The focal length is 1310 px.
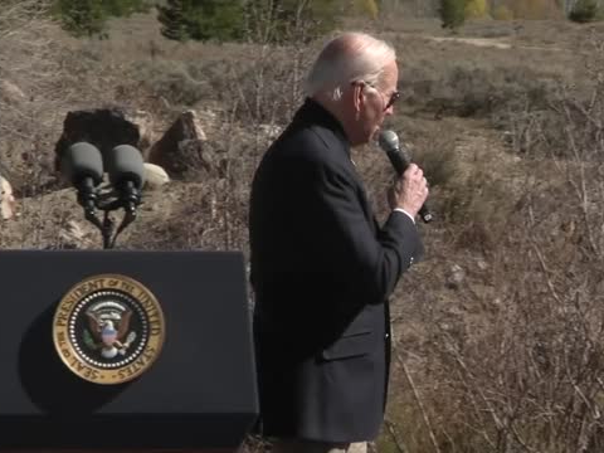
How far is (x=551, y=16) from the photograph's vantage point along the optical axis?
2786 inches

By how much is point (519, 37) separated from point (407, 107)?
23299mm

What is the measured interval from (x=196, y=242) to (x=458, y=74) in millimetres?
22874

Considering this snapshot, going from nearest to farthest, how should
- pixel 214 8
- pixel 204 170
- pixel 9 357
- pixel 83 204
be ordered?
pixel 9 357 → pixel 83 204 → pixel 204 170 → pixel 214 8

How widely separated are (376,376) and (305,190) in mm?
527

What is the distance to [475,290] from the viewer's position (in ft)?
21.7

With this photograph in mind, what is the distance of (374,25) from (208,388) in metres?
9.88

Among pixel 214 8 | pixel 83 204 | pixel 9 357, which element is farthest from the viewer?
pixel 214 8

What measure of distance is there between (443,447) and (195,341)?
8.33 ft

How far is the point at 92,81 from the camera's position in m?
15.7

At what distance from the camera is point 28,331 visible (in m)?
2.81

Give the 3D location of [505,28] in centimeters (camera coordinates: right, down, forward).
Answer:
(928, -905, 5998)

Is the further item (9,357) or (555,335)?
(555,335)

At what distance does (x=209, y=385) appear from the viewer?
282 centimetres

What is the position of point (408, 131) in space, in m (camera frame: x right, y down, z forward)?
(1.36, -1.22, 16.83)

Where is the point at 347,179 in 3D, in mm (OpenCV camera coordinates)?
(108, -111, 3098)

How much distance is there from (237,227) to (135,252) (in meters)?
4.45

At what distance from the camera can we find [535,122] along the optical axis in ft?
26.0

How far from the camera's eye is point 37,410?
109 inches

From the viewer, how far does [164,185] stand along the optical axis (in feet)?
39.0

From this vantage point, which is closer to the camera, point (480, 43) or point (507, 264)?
point (507, 264)

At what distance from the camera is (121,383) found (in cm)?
281

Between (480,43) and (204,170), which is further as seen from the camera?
(480,43)
